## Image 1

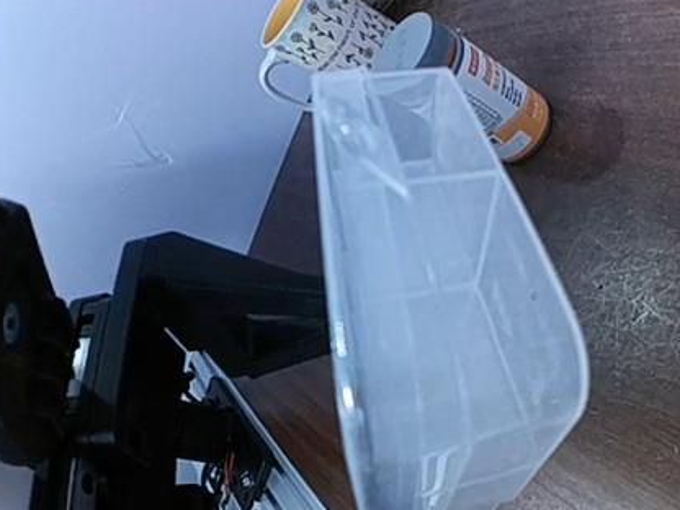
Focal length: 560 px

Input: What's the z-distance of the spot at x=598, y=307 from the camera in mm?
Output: 265
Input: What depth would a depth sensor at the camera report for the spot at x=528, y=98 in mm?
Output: 320
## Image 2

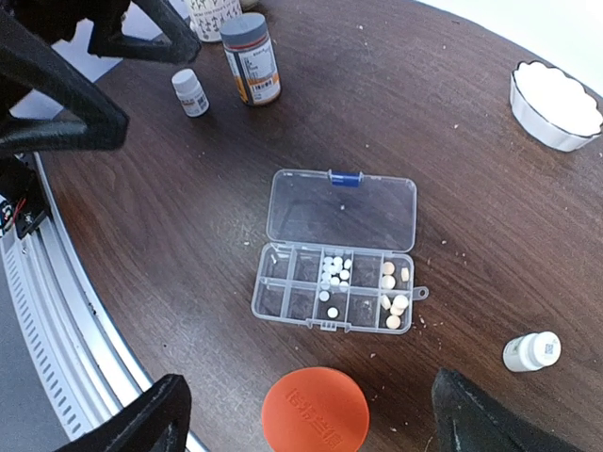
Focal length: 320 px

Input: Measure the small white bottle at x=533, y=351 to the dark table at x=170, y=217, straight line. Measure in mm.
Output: 352
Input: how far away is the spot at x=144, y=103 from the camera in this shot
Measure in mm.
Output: 422
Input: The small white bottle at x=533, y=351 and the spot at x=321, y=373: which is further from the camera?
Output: small white bottle at x=533, y=351
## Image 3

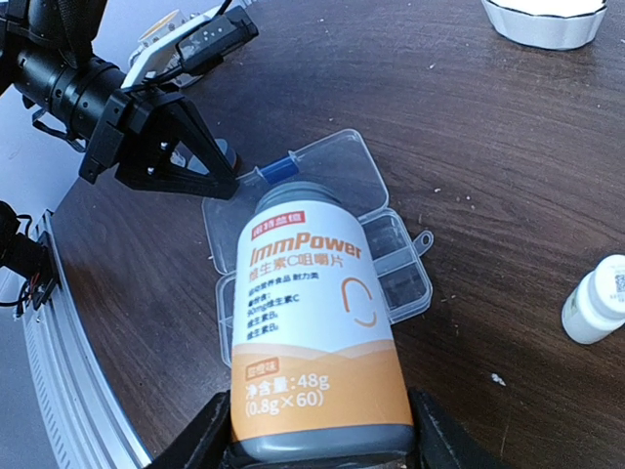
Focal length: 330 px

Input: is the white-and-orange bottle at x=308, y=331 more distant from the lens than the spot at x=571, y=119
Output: no
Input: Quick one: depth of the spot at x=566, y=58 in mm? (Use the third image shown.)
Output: 218
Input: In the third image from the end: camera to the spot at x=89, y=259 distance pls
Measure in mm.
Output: 664
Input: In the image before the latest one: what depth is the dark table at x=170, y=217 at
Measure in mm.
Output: 318
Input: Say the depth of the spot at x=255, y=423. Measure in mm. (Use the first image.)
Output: 546
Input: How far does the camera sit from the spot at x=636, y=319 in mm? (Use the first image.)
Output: 244
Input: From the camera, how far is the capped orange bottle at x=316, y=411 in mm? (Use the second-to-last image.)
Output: 130
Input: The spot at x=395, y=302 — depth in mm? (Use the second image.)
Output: 243
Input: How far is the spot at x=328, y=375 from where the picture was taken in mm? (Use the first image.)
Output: 462
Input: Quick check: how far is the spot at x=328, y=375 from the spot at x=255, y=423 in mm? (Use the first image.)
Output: 134
